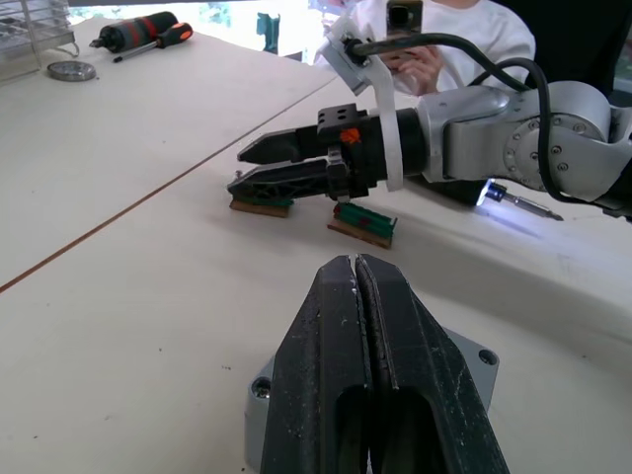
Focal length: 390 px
Pixel <99, 289> has a depth from the camera of 215 millimeters.
Of pixel <407, 117> and the lid seen at <478, 368>, the shallower in depth is the lid seen at <478, 368>.
In the real scene, the person seen at <484, 32> and pixel <265, 106> are separated by 661 millimeters, point to point.
Along the camera's viewing axis, pixel <72, 296> is 208 millimeters out.
Seen from the camera, the green strip seen at <363, 221> lies at a depth of 295 millimeters.
The estimated depth of the person seen at <484, 32> from the camera is 855 millimeters.
